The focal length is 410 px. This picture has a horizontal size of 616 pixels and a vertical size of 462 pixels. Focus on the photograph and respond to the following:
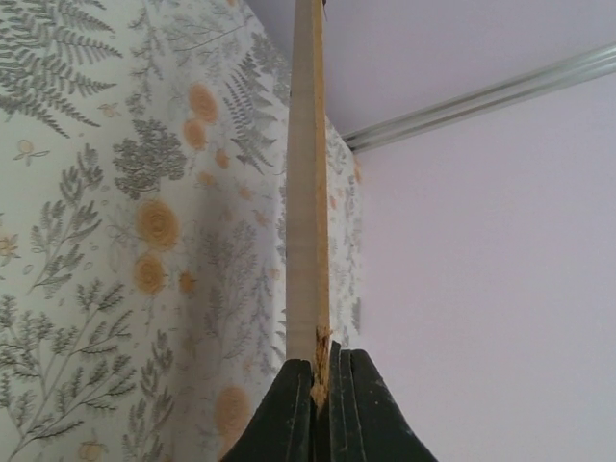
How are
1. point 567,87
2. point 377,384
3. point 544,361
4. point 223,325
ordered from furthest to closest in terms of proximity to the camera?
point 567,87 > point 544,361 > point 223,325 > point 377,384

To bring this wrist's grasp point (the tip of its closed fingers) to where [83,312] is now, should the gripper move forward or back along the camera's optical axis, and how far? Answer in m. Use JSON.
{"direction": "forward", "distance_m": 0.166}

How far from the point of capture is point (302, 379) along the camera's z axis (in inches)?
2.98

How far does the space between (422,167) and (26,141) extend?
0.591 meters

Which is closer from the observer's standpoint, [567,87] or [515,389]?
[515,389]

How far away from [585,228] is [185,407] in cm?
51.5

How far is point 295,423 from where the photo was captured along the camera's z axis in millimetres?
60

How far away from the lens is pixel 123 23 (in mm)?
340

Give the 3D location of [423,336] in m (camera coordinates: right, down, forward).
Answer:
(0.160, 0.146, 0.570)

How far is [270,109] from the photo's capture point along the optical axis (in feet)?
1.723

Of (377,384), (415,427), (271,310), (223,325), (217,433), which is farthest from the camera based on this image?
(415,427)

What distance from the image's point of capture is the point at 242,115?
46.4cm

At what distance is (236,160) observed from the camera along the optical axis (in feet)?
1.433

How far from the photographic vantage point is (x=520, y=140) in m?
0.634

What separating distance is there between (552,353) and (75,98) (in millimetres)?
542

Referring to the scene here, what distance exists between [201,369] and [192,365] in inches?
0.40

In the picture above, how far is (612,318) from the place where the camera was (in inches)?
18.24

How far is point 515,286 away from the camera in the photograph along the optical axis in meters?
0.537

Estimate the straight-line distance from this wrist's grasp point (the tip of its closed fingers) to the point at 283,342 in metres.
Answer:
0.358

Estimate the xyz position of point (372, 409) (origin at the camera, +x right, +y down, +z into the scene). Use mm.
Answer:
(10, 27, 63)

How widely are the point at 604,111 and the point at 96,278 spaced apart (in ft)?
2.218

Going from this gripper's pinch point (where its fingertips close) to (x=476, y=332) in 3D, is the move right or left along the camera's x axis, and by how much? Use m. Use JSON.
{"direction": "right", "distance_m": 0.218}

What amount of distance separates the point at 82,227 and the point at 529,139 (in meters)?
0.619

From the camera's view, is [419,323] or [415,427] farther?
[419,323]

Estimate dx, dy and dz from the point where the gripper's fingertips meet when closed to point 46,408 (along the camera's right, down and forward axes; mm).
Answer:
(-150, 65, 135)

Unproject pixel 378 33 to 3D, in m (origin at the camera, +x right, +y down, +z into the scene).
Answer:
(0.103, -0.289, 0.605)
